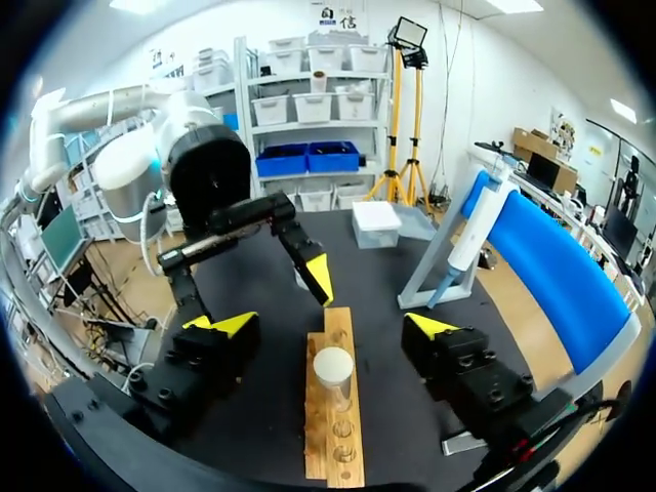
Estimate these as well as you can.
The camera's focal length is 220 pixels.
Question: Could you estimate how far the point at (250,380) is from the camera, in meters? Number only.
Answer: 0.268

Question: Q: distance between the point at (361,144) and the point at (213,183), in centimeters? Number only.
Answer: 224.5

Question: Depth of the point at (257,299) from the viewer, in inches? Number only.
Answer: 16.0

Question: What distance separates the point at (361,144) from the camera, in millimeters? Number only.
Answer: 2127

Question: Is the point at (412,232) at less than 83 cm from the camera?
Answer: yes

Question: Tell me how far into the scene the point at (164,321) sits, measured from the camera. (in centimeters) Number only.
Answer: 111.4

